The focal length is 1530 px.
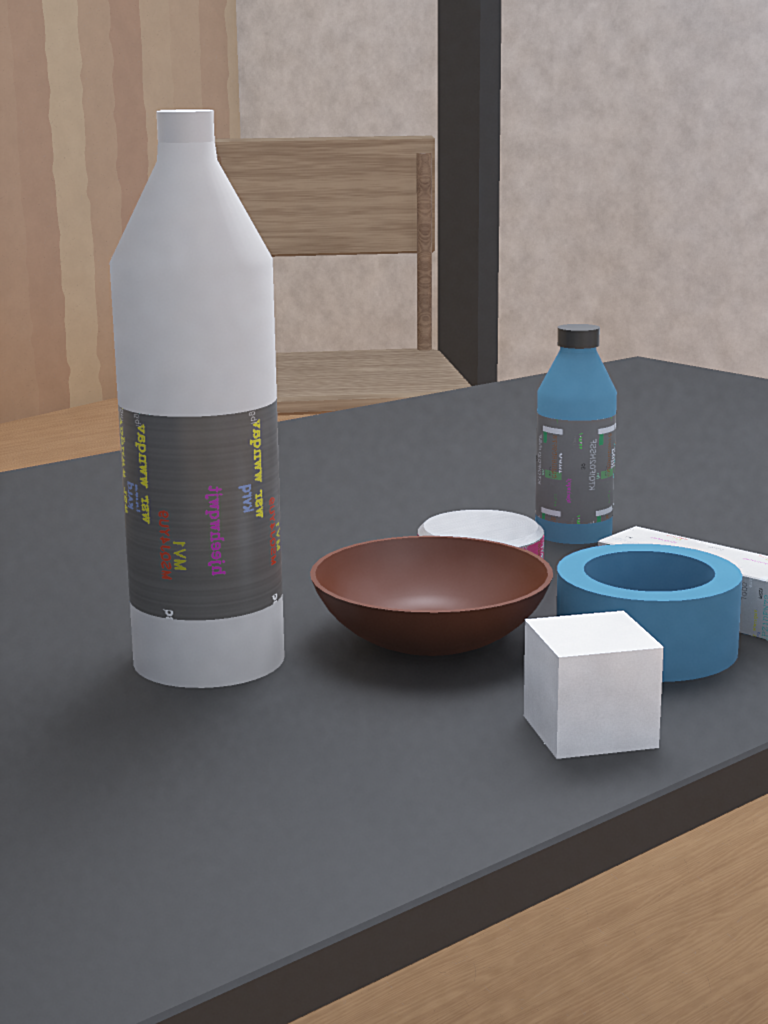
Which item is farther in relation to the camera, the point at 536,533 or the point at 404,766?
the point at 536,533

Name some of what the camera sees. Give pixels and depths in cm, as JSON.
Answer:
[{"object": "bottle", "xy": [198, 421], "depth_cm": 81.1}, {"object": "bowl", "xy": [431, 586], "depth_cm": 97.3}]

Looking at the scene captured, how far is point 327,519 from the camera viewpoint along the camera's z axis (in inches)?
46.11

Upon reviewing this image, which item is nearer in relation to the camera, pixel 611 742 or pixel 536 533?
pixel 611 742

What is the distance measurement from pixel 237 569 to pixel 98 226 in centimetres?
389.7

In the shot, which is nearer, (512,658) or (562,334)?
(512,658)

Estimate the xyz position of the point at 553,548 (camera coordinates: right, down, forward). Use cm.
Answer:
(12.2, 2.6, 109.5)

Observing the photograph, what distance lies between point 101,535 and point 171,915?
54.8 cm

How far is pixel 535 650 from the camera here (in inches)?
30.83

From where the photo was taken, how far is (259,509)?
2.763ft

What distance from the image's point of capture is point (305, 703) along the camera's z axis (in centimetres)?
83.1

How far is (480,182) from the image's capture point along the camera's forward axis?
3587mm

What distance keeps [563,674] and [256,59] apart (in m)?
4.404

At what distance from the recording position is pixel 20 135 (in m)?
4.279

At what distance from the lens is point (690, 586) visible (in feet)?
3.021

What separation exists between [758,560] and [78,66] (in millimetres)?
3863

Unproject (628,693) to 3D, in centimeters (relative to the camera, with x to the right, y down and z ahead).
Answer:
(12.2, 9.0, 76.0)

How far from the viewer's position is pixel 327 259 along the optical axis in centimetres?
485.9
